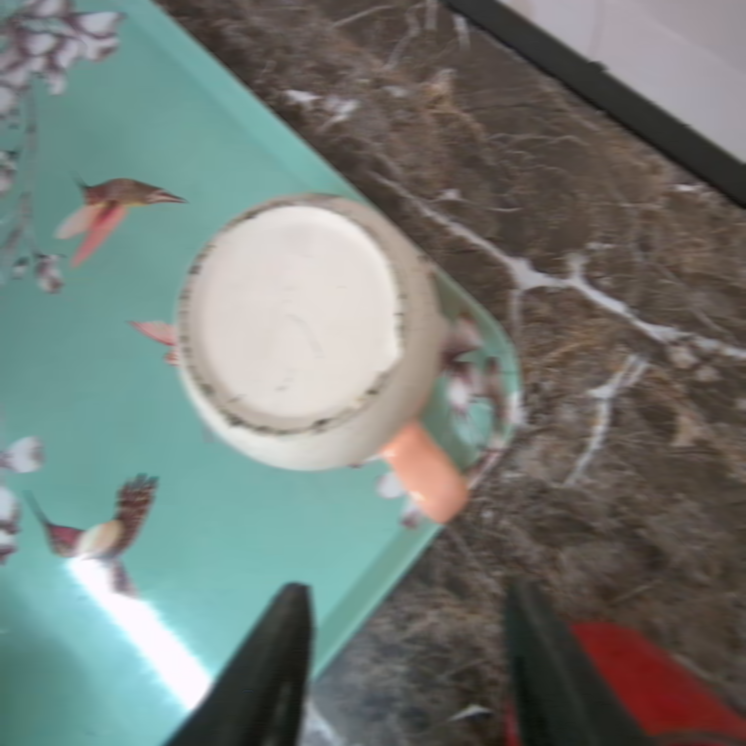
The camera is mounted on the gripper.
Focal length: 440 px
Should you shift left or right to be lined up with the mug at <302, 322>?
Left.

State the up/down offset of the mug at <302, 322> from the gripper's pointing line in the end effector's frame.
Up by 3.6 centimetres.

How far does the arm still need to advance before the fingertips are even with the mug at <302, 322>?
5.7 centimetres.

